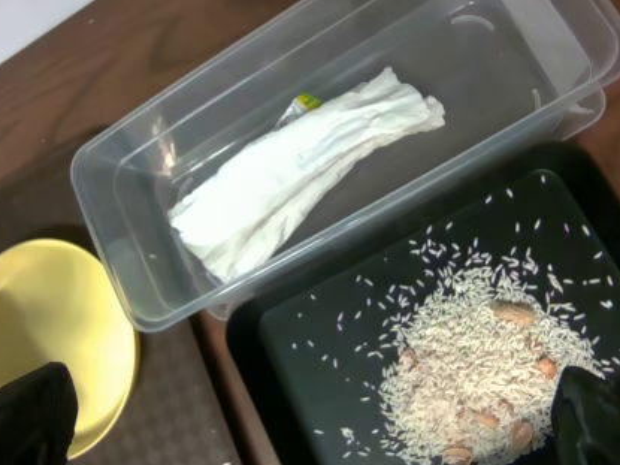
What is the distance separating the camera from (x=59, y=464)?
0.299 feet

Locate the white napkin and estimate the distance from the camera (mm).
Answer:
(312, 159), 339 mm

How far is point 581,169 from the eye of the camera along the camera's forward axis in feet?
1.038

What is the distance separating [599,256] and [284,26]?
255 millimetres

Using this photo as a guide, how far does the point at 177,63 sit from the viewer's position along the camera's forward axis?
0.420m

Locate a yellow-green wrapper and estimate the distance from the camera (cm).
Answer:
(305, 105), 34.3 cm

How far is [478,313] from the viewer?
0.338 metres

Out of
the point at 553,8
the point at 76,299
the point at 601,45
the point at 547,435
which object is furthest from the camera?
the point at 76,299

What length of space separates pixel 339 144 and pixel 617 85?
19.6 centimetres

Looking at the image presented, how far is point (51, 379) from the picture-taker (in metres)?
0.090

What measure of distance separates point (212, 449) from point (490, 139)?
0.302 meters

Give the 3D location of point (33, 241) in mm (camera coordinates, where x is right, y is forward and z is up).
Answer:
(-251, 437, -8)

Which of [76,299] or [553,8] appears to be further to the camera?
[76,299]

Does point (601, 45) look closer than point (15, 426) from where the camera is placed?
No

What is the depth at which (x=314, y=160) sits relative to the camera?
33.8 cm

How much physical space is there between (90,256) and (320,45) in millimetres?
262

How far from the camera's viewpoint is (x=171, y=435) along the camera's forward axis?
387mm

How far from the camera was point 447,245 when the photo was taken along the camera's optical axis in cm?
34.8

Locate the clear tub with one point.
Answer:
[552, 24]

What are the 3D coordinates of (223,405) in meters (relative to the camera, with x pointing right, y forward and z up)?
(-0.068, 0.380, -0.136)
